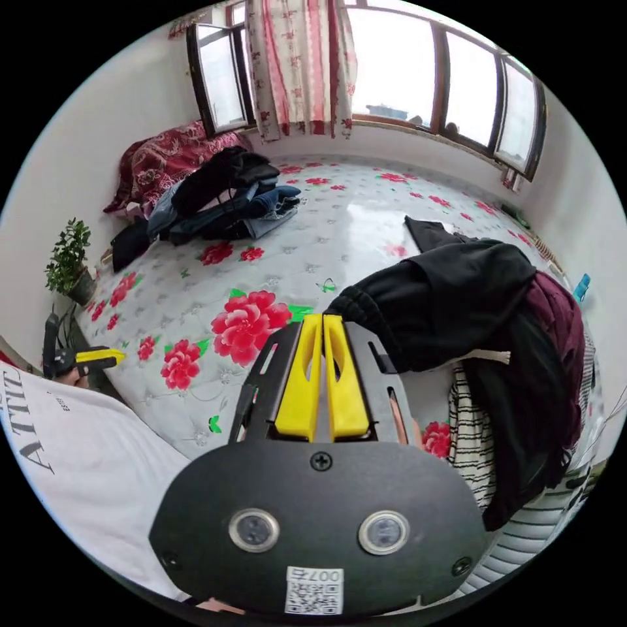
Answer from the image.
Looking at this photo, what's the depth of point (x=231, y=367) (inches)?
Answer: 13.5 in
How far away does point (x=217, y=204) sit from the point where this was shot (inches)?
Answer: 17.9 in
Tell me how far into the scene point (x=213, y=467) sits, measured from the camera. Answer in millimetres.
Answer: 40 mm
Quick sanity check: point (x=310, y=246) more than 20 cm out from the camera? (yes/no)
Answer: yes
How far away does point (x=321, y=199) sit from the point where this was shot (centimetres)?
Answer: 71.6 cm
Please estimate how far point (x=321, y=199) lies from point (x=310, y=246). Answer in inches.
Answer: 14.6 in
